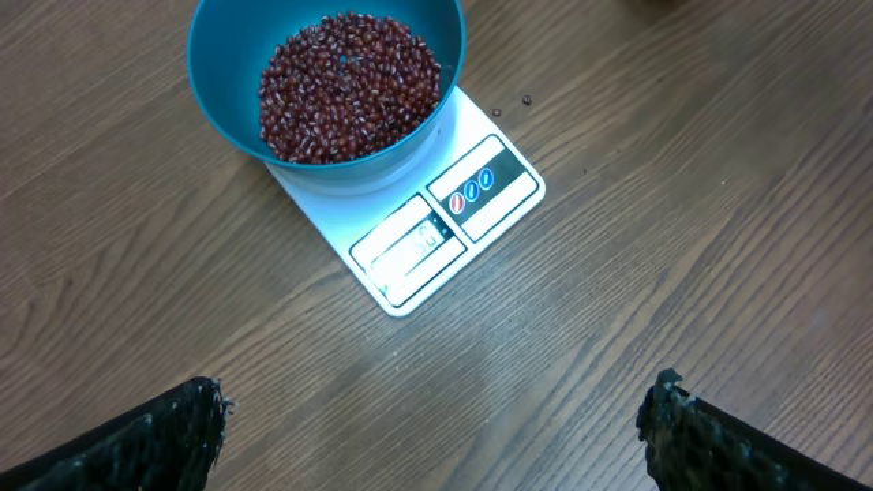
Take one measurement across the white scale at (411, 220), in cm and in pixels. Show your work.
Physical span ≈ 15.3 cm
Edge pixels: (330, 245), (486, 117)
Span in pixels = √((486 − 330)² + (245 − 117)²) = 202 px
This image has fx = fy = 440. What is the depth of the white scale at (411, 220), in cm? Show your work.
Depth = focal length × physical span ÷ span in pixels = 440 × 15.3 ÷ 202 = 33.3 cm
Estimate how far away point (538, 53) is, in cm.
37.9
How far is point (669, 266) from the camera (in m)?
0.336
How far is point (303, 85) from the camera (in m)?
0.317
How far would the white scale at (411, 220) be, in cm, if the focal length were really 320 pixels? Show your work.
Depth = focal length × physical span ÷ span in pixels = 320 × 15.3 ÷ 202 = 24.2 cm
